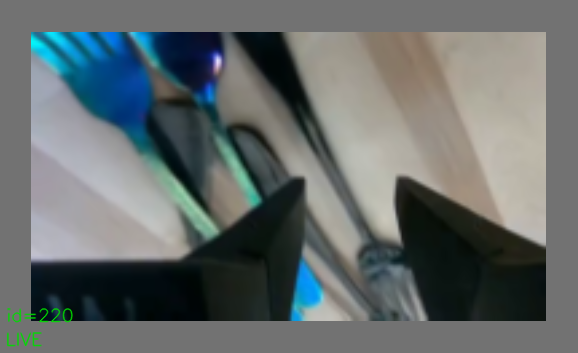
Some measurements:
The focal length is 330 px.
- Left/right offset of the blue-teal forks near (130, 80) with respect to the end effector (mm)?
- 74mm left
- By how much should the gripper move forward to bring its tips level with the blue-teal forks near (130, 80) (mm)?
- approx. 7mm
